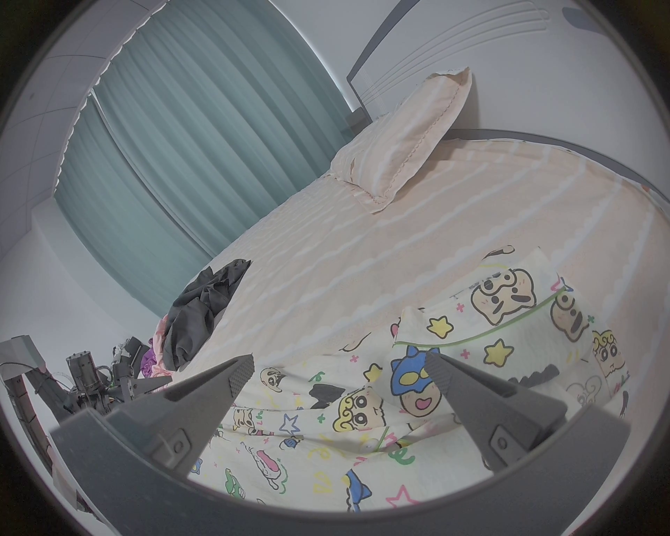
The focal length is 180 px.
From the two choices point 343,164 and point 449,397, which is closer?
point 449,397

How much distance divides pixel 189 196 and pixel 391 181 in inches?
65.91

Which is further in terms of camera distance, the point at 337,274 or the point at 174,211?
the point at 174,211

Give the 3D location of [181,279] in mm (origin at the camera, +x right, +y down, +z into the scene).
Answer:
(-1622, 121, 1550)

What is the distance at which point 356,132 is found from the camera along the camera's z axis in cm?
121.1

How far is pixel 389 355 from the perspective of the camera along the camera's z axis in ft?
0.456

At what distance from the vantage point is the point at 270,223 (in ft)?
2.956

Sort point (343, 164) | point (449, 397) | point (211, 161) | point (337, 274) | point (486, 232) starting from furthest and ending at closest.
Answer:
point (211, 161) → point (343, 164) → point (337, 274) → point (486, 232) → point (449, 397)

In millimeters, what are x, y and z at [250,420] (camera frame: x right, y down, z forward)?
(-98, 176, 159)

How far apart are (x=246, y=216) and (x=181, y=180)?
26.43 inches

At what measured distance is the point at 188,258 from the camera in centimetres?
147.2

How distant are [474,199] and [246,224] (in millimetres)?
1633

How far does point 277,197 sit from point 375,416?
62.11 inches

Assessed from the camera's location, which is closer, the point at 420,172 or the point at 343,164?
the point at 420,172

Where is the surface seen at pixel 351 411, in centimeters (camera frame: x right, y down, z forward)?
(1.3, 10.9, 11.5)

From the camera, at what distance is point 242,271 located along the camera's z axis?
56.6cm

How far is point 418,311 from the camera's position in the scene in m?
0.156

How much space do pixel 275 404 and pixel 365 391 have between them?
0.396ft

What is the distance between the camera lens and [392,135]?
1.160 feet

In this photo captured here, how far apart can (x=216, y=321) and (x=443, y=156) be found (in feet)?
2.461

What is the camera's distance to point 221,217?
4.584ft

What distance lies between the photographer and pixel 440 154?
1.267ft

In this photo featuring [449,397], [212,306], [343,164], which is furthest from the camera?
[343,164]
